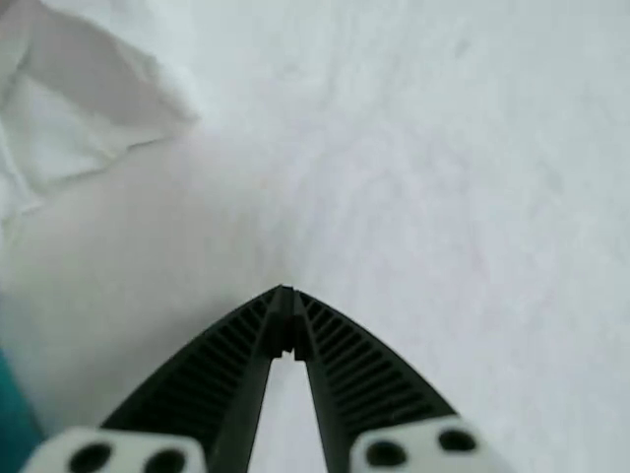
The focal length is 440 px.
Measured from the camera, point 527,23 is 0.158 meters away.
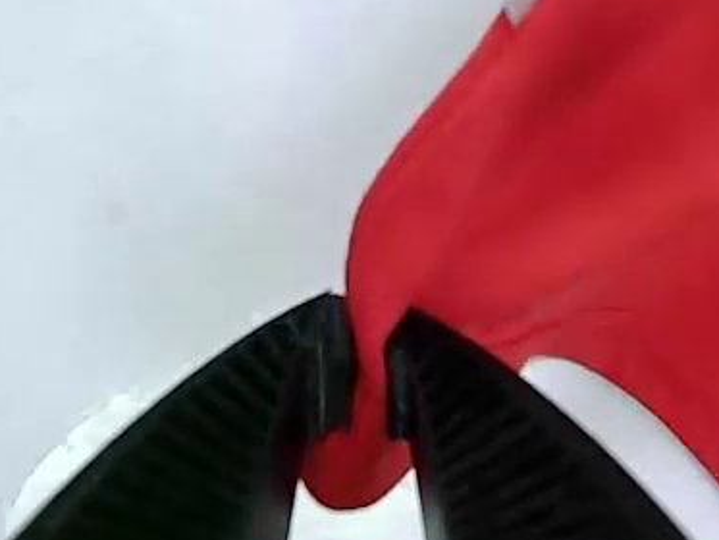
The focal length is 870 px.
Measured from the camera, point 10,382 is 0.376 meters away.
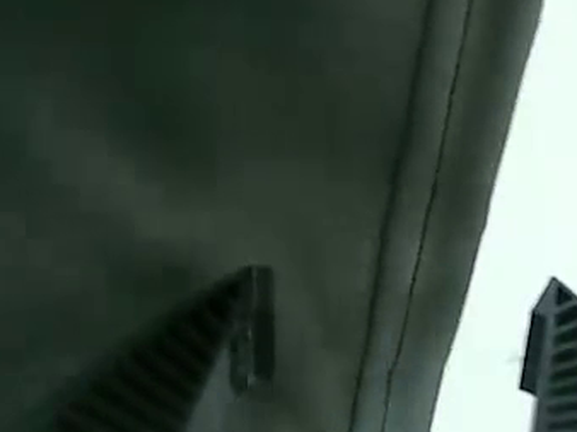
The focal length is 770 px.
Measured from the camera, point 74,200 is 0.143 meters away.
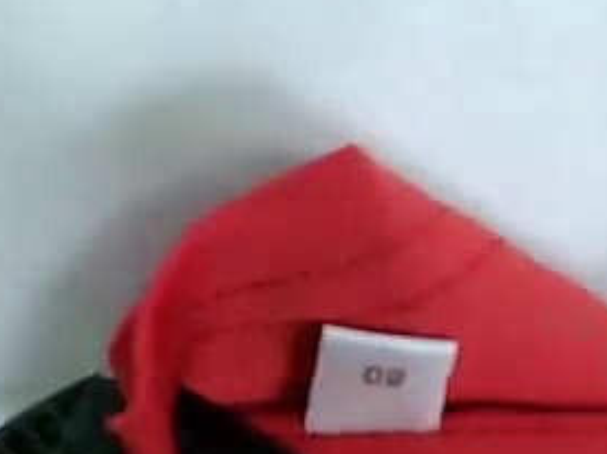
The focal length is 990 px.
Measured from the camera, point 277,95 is 0.111 meters away.
